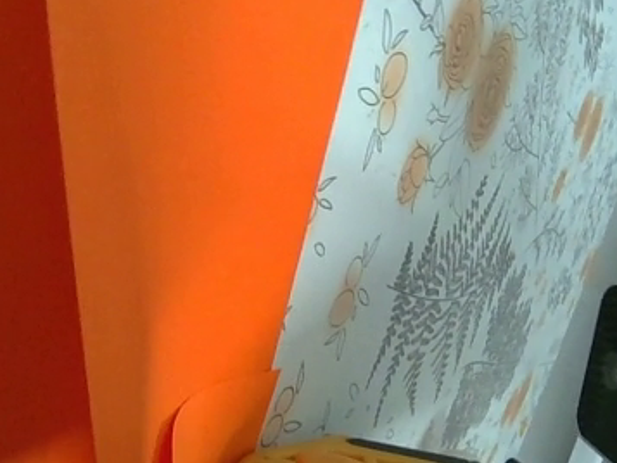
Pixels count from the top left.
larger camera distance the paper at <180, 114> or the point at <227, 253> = The point at <227, 253>
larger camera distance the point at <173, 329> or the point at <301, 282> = The point at <301, 282>
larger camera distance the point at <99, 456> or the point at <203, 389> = The point at <203, 389>
